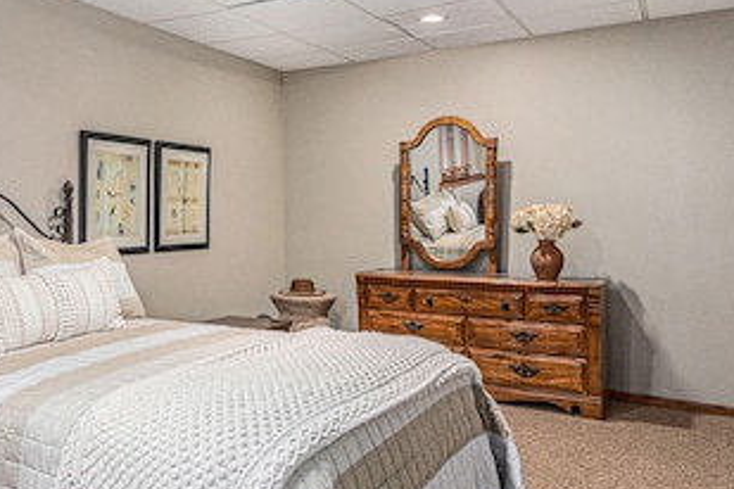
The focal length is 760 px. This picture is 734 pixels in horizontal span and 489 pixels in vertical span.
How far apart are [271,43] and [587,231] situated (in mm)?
2479

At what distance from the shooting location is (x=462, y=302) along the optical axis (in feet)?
17.2

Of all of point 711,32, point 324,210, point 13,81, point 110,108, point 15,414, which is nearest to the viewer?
point 15,414

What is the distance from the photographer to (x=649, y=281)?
5.38 m

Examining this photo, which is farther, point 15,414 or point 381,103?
point 381,103

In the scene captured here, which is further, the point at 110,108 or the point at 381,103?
the point at 381,103

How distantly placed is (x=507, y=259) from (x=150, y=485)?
13.9 ft

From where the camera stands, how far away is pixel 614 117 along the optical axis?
5405 millimetres

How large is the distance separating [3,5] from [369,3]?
2.02 m

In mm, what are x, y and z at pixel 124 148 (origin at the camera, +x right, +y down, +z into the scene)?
(-1468, -584, 4432)

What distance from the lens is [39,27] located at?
3.80m

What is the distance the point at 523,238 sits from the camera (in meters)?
5.61

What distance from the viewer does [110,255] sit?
3594mm

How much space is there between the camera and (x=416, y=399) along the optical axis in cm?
241

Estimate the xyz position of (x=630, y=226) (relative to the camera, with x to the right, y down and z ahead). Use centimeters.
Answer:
(165, -13, 541)

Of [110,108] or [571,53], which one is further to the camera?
[571,53]

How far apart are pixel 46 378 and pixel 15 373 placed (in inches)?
5.4

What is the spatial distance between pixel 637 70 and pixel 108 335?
3.89 m

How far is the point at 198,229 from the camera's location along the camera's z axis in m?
5.18

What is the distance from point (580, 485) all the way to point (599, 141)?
2484 millimetres

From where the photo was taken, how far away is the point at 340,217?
617 centimetres

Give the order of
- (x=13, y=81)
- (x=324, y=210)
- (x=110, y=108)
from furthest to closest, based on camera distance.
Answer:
(x=324, y=210)
(x=110, y=108)
(x=13, y=81)

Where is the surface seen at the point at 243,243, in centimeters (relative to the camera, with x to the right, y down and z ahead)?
(-96, -1, 578)
